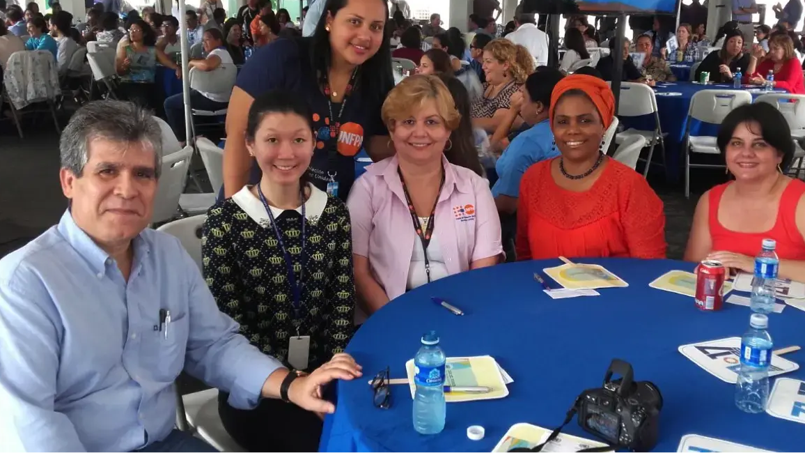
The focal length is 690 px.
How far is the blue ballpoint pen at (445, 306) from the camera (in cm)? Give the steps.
Opposite edges: (432, 297), (463, 315)
True size parallel to the image plane ≈ 9.6 cm
Size in pixels = √((463 − 432)² + (315 − 297)²) = 36 px
Distance = focal length × true size ÷ size in pixels = 690 × 9.6 ÷ 36 = 184.0 cm
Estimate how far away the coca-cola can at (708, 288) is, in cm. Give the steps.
Opposite edges: (711, 259), (708, 310)
True size parallel to the image plane ≈ 13.8 cm
Size in pixels = √((711 − 708)² + (310 − 259)²) = 51 px
Distance = focal length × true size ÷ size in pixels = 690 × 13.8 ÷ 51 = 186.7 cm
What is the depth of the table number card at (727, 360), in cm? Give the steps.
Opposite edges: (678, 347), (798, 368)
True size parallel to the image plane ≈ 28.1 cm
Size in pixels = √((798 − 678)² + (368 − 347)²) = 122 px
Distance = focal length × true size ÷ size in pixels = 690 × 28.1 ÷ 122 = 158.9 cm
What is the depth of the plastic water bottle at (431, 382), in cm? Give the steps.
Opposite edges: (429, 331), (428, 434)
True size parallel to the image plane ≈ 19.2 cm
Size in pixels = √((429 − 428)² + (434 − 331)²) = 103 px
Distance = focal length × true size ÷ size in pixels = 690 × 19.2 ÷ 103 = 128.6 cm
